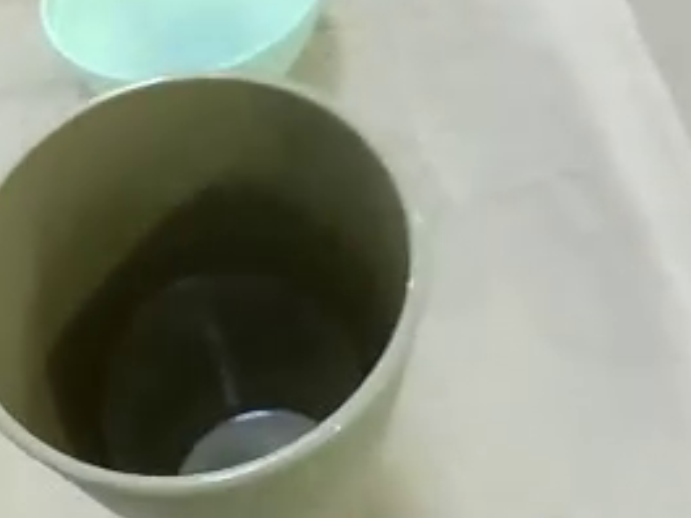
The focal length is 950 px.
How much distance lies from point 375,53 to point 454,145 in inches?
2.30

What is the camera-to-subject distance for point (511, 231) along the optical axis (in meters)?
0.352

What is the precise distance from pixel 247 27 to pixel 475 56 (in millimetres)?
96

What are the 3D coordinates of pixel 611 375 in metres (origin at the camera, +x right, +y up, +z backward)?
(0.094, -0.039, -0.322)

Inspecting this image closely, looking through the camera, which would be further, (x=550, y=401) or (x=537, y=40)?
(x=537, y=40)

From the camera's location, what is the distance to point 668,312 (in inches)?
13.10

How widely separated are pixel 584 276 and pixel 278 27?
0.506 feet

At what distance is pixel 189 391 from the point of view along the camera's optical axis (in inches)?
10.08

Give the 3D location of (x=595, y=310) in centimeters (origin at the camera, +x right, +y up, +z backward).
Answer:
(9.0, -1.7, -33.4)

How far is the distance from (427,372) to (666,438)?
86 millimetres

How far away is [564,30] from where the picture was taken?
1.337 ft

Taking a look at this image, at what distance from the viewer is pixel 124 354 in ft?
0.740

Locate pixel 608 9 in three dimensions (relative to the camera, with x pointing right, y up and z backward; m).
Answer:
(0.124, 0.116, -0.422)

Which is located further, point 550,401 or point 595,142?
point 595,142

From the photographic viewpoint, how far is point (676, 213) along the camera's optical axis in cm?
36.3

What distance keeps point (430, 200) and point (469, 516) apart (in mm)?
123

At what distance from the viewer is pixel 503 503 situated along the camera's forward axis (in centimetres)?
30.1

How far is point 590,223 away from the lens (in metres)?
0.351

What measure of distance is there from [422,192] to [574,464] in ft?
0.392

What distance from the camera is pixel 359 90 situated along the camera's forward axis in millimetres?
392
